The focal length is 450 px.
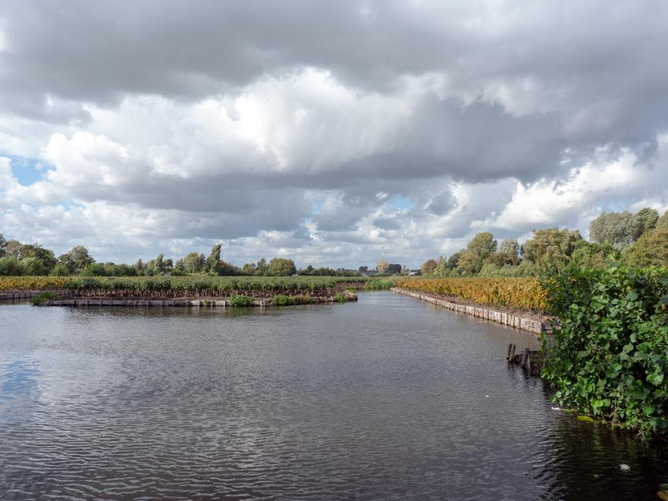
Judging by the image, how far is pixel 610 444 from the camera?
7.84m

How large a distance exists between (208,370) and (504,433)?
28.5 ft

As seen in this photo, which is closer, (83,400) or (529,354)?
(83,400)

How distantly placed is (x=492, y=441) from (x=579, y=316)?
2902 millimetres

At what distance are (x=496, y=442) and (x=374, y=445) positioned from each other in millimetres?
2162

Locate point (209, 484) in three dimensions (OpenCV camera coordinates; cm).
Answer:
(-173, 325, 632)

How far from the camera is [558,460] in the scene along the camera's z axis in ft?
23.5

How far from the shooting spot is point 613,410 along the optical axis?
9.02 m

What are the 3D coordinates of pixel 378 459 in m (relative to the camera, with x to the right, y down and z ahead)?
(0.70, 3.33, 7.17)

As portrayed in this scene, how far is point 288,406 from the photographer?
991 centimetres

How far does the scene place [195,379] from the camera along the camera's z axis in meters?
12.4

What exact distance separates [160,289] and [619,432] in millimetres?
43309

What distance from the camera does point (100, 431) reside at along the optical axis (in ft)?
27.4

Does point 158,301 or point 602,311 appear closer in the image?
point 602,311

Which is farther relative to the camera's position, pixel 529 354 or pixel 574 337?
pixel 529 354

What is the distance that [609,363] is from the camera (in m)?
7.75

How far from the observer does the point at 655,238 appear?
54.8 m

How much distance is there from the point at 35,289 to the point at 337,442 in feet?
179

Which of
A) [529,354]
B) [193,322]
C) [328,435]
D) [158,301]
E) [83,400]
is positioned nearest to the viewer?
[328,435]

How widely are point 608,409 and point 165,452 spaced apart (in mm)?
8615

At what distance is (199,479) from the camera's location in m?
6.48

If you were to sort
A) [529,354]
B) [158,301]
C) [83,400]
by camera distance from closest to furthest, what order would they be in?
[83,400]
[529,354]
[158,301]

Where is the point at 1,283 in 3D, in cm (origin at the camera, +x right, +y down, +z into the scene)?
(-3528, 353, 4875)
